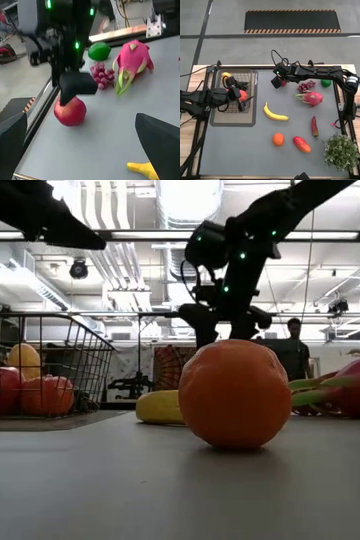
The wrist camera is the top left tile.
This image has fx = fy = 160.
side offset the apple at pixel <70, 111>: 0.4 cm left
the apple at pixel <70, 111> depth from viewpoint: 39.2 cm
